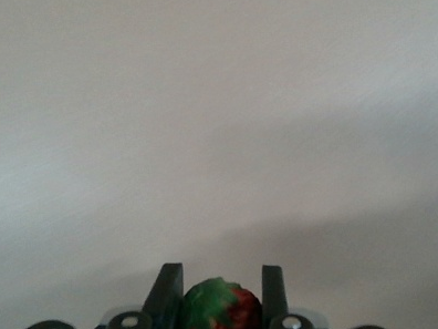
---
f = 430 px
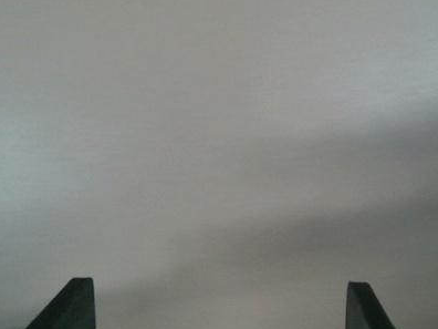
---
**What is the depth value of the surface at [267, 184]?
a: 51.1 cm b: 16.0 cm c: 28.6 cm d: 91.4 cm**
c

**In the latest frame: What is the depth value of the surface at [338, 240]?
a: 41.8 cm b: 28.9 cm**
b

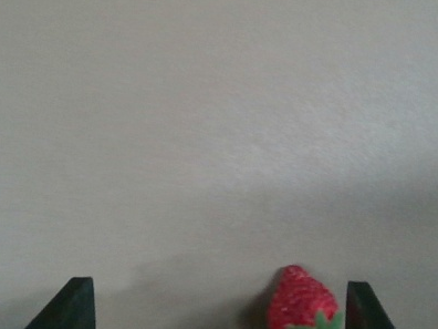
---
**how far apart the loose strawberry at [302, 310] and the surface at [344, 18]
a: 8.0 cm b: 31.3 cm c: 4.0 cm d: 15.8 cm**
d

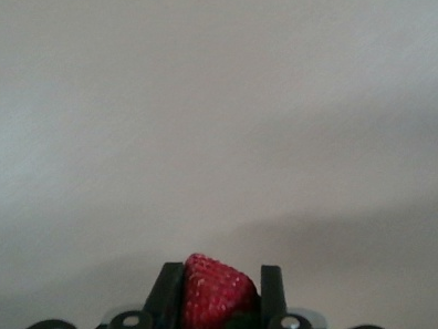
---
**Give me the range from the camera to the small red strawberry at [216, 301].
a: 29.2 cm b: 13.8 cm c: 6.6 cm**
b

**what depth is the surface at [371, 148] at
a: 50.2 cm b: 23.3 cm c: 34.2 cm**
b

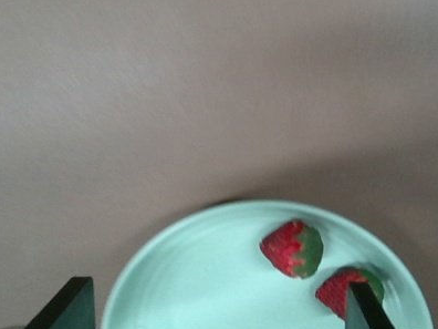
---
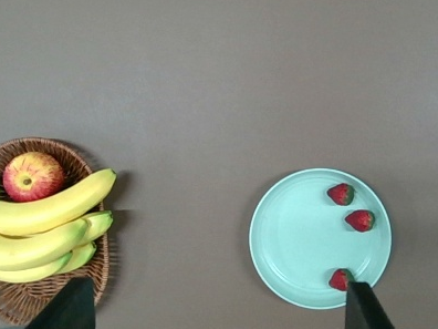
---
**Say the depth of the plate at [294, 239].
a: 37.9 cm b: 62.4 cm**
b

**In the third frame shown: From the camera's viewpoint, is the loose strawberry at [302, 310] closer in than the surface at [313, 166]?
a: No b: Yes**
b

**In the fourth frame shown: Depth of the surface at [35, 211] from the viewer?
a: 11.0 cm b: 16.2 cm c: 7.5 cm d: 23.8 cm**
d

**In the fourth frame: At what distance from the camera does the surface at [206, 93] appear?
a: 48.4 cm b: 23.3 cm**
b

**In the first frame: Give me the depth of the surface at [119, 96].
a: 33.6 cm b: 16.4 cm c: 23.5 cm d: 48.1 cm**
c

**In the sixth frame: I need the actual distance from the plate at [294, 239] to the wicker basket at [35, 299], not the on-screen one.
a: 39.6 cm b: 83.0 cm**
a

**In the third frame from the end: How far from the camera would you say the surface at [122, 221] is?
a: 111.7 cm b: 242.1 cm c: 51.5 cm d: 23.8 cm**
d

